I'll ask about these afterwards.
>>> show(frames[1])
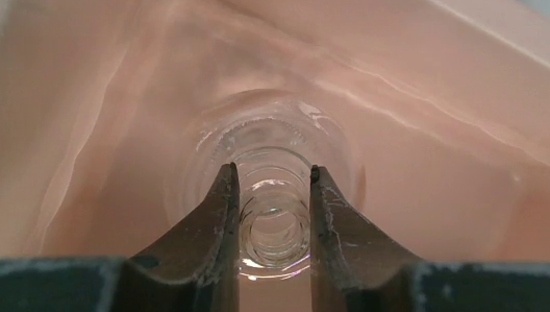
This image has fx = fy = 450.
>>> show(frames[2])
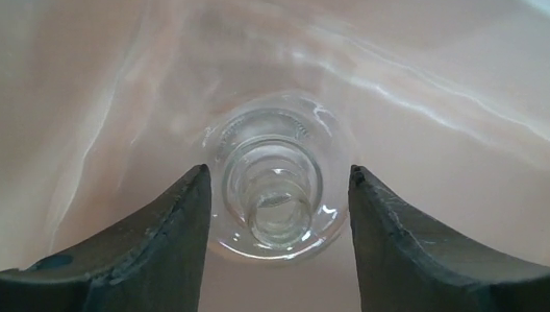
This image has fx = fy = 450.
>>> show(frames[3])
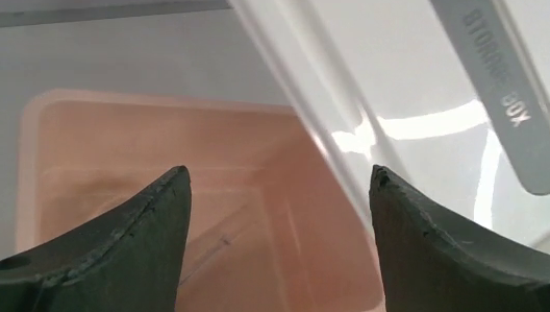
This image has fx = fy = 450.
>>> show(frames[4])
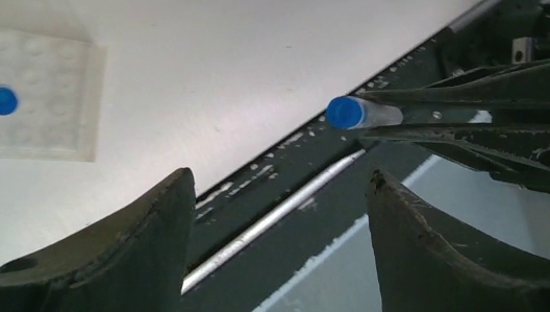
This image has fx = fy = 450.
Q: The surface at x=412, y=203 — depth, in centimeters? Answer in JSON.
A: {"result_cm": 10.6}
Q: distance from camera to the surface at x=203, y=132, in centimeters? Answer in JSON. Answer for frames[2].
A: {"result_cm": 22.9}
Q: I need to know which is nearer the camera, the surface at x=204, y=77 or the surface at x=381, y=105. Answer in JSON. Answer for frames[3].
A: {"result": "surface at x=381, y=105"}
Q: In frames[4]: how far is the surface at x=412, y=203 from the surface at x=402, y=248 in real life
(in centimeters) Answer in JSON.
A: {"result_cm": 1.2}
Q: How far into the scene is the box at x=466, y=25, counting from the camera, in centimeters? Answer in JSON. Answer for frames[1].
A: {"result_cm": 11.1}
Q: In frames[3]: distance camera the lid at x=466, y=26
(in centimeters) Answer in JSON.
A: {"result_cm": 23.5}
